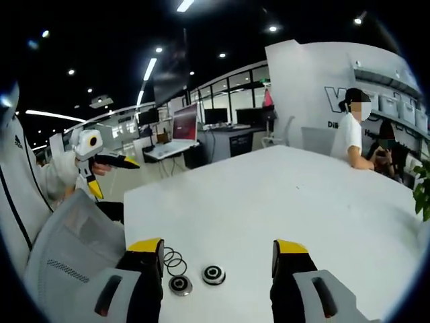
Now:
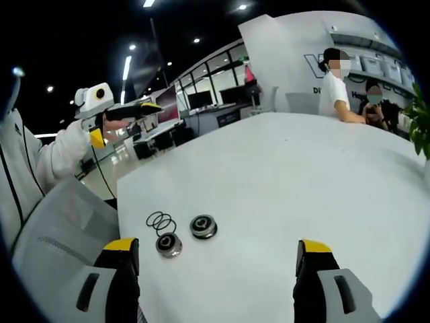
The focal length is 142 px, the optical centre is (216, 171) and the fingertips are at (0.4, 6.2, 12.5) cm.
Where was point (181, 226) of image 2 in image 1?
[191, 268]
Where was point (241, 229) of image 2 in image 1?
[246, 280]
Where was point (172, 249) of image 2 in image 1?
[184, 291]
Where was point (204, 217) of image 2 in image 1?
[216, 267]
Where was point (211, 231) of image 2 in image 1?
[220, 280]
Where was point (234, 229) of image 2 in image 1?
[240, 278]
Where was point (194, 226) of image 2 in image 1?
[206, 274]
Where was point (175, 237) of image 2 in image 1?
[187, 280]
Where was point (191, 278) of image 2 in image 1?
[199, 317]
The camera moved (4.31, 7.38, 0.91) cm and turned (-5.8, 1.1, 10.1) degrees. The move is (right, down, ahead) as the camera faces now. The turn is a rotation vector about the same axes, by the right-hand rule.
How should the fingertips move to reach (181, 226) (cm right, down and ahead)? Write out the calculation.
In image 1: (191, 268)
Lens distortion: too large to triangulate
Depth ≈ 24.2 cm
Right of the camera ≈ -6.5 cm
Down from the camera ≈ 10.0 cm
Offset = (right, down, depth) - fingertips = (-6.5, 10.0, 24.2) - (0.4, 6.2, 12.5) = (-6.9, 3.8, 11.7) cm
Between the fingers? no
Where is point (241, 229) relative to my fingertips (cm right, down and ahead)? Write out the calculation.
In image 1: (246, 280)
Lens distortion: too large to triangulate
Depth ≈ 20.8 cm
Right of the camera ≈ 3.9 cm
Down from the camera ≈ 9.1 cm
Offset = (right, down, depth) - fingertips = (3.9, 9.1, 20.8) - (0.4, 6.2, 12.5) = (3.5, 2.9, 8.3) cm
Between the fingers? no
